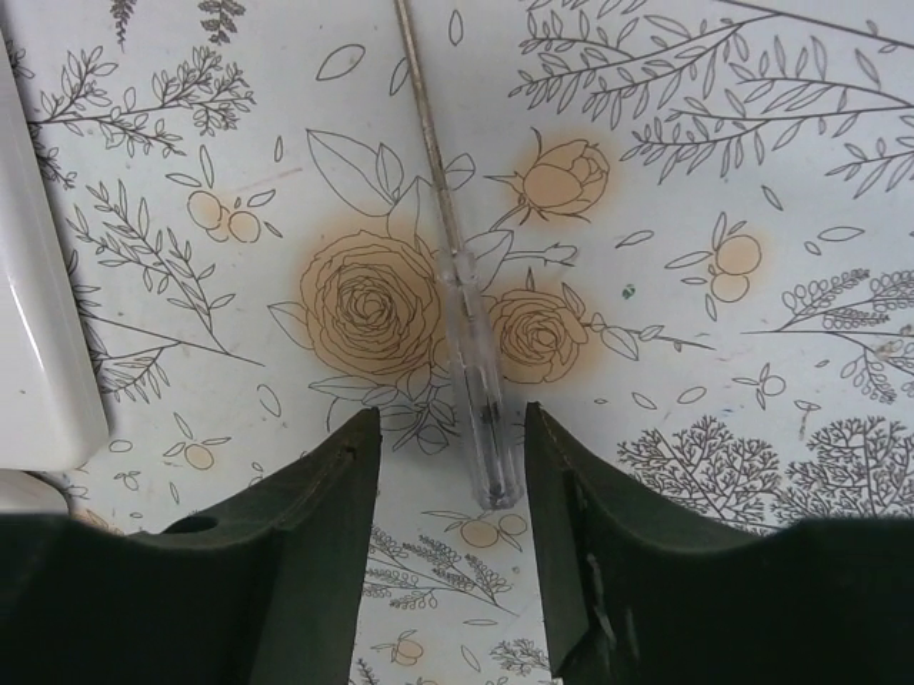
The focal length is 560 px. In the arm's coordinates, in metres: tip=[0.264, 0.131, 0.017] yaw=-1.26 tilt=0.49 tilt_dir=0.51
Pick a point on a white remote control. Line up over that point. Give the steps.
White remote control: at (52, 417)
Going straight down, the gripper lands at: (454, 410)
Gap right in the image ≈ -0.106 m
Gap up in the image ≈ 0.000 m
Image right, in the arm's axes = (cos(yaw), sin(yaw)) = (cos(-1.26), sin(-1.26)) = (0.306, -0.952)
Image up, in the arm's axes = (-sin(yaw), cos(yaw)) = (0.952, 0.306)
Move = gap right × image right + gap up × image up = -0.106 × (0.306, -0.952) + 0.000 × (0.952, 0.306) = (-0.032, 0.101) m
Target = tip + move = (0.264, 0.131) + (-0.032, 0.101) = (0.232, 0.232) m
Length of the move = √((-0.032)² + 0.101²) = 0.106 m
Lined up already (within 0.02 m)? 0.106 ≥ 0.02, so no
